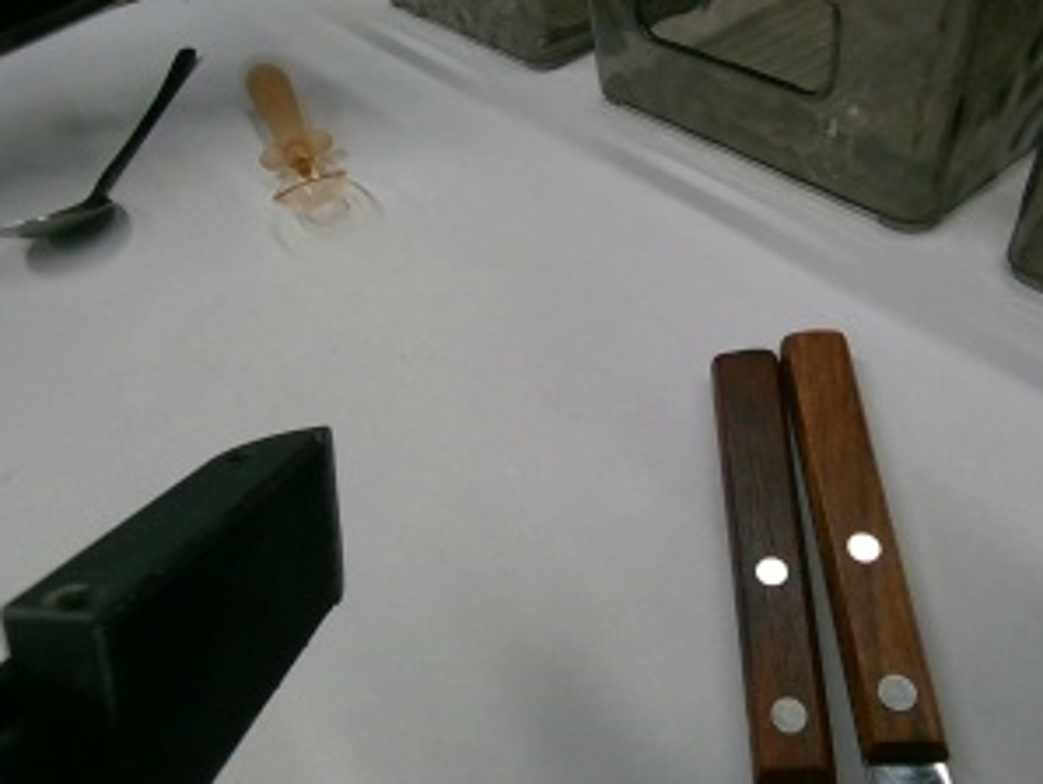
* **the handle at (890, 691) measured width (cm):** 1.3
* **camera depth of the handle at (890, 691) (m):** 0.123
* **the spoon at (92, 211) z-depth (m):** 0.274
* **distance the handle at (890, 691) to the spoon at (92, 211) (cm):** 30.3
